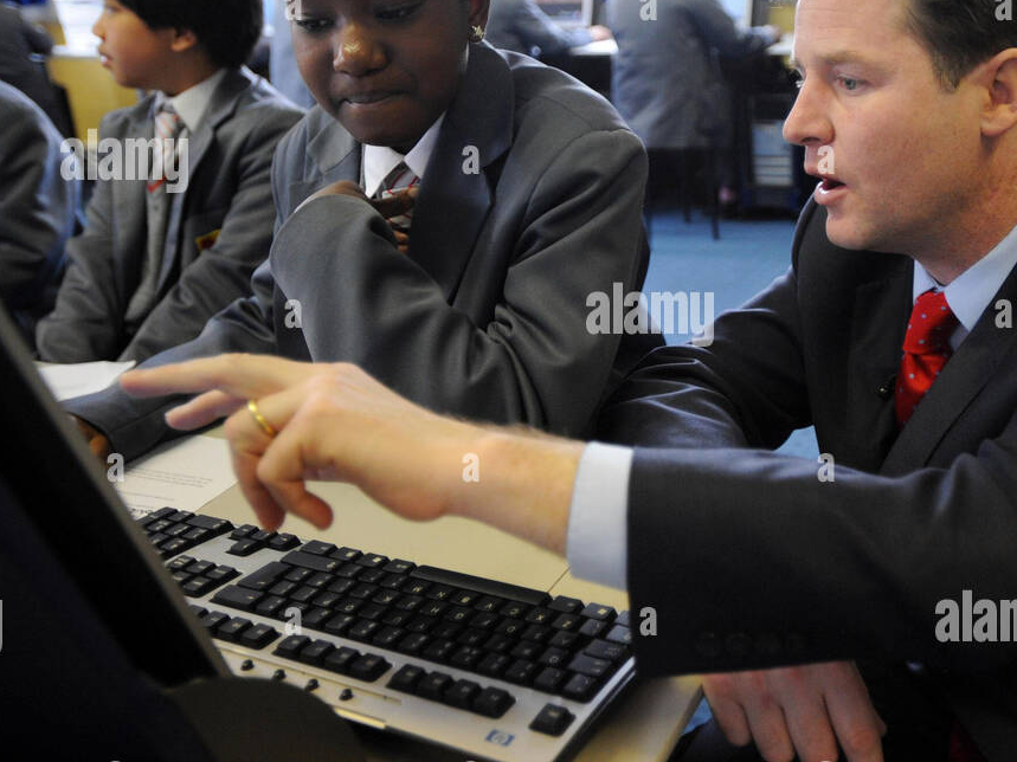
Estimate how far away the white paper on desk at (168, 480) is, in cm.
108.3
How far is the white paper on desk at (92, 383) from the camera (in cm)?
139.8
